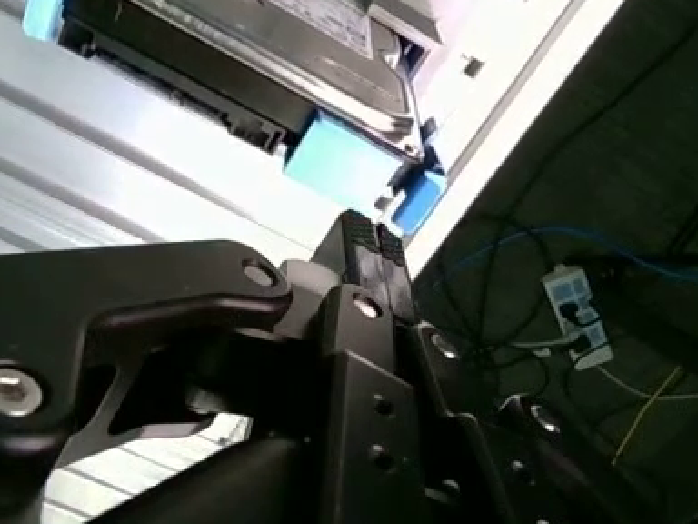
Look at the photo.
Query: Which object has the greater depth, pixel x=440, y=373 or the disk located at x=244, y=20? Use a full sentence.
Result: Of the pair pixel x=440, y=373 and the disk located at x=244, y=20, the one farther out is the disk located at x=244, y=20.
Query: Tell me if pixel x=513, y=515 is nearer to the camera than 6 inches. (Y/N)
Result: Y
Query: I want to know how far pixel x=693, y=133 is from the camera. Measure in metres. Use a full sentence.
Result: In this image, the depth of pixel x=693, y=133 is roughly 1.224 metres.
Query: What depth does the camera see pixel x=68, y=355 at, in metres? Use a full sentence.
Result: Measured from the camera, pixel x=68, y=355 is 0.078 metres away.
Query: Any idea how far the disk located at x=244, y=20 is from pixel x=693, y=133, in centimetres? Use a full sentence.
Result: The direct distance between the disk located at x=244, y=20 and pixel x=693, y=133 works out to 119.7 centimetres.
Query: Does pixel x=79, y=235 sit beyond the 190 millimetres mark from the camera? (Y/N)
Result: Y
